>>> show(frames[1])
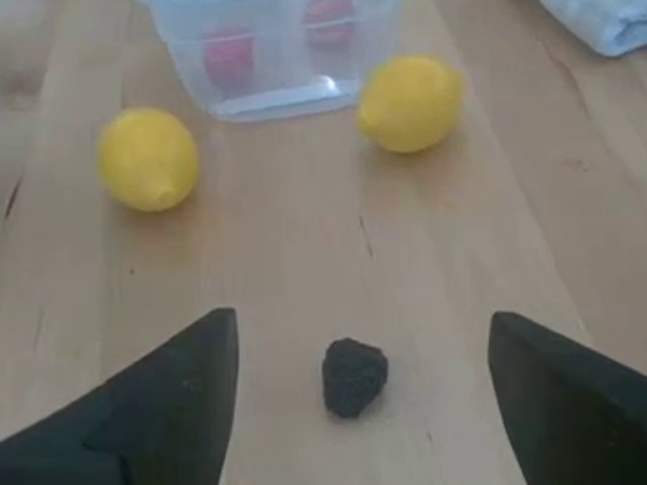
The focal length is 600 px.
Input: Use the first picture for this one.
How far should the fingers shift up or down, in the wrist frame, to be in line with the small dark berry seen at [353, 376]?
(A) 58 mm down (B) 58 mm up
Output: (A)
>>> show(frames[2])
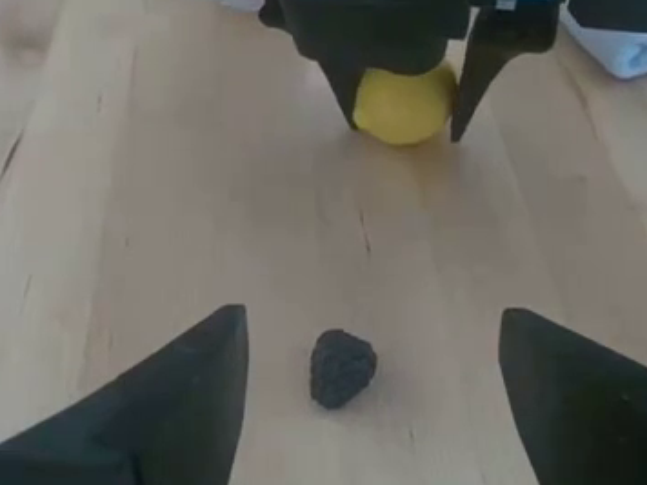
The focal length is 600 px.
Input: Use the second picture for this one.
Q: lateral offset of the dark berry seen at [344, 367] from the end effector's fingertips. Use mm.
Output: 1 mm to the left
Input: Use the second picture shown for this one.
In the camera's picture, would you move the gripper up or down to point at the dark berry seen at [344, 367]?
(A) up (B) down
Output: (B)
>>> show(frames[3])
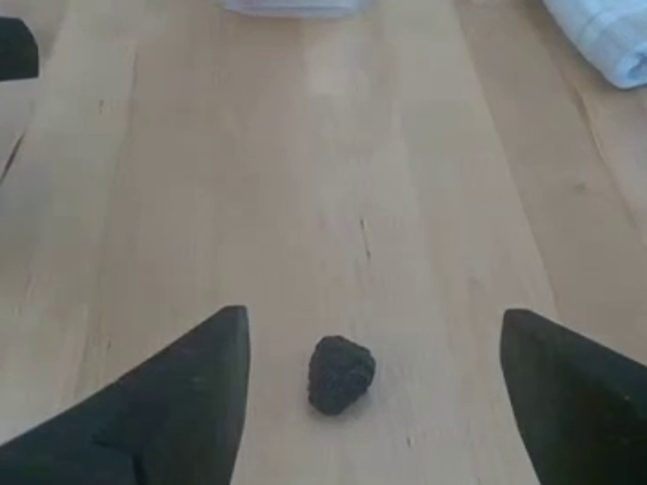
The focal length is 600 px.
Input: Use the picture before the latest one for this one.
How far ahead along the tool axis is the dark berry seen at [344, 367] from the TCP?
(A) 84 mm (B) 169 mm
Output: (A)
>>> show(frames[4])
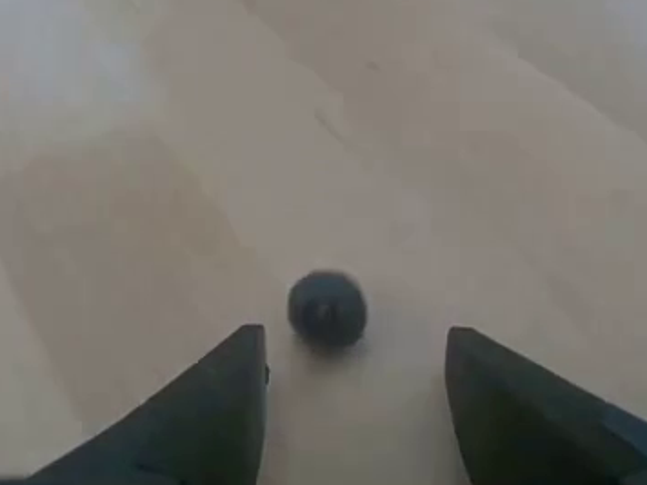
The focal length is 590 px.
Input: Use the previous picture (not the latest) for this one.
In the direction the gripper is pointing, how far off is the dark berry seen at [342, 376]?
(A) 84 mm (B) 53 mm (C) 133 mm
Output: (A)
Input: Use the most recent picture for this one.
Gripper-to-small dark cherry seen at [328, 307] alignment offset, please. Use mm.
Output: 8 mm to the left, 6 mm up
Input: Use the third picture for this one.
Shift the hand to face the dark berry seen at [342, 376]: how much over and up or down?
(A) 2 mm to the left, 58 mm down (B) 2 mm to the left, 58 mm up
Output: (A)
